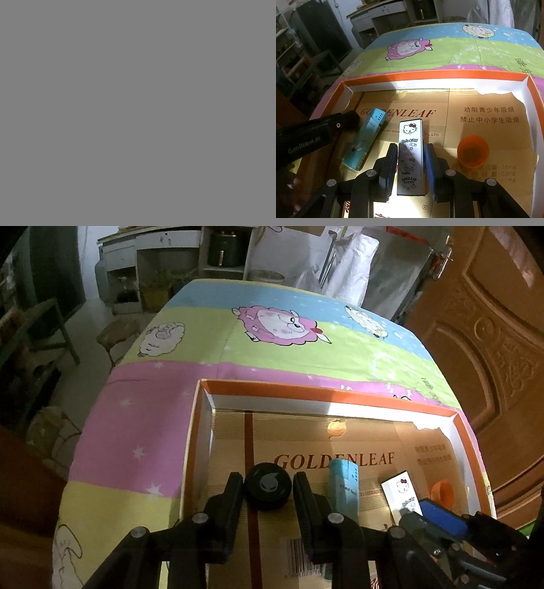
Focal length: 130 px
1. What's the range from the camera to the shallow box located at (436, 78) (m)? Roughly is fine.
0.17 m
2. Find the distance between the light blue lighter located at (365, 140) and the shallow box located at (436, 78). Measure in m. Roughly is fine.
0.12 m
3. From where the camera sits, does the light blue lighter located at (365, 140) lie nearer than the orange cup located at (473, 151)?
nope
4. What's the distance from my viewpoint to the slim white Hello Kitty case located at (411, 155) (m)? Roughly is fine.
0.12 m
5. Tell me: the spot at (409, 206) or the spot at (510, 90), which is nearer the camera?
the spot at (409, 206)
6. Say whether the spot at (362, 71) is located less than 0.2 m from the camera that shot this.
nope
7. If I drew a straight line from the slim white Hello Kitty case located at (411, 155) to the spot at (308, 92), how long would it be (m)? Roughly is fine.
2.00 m
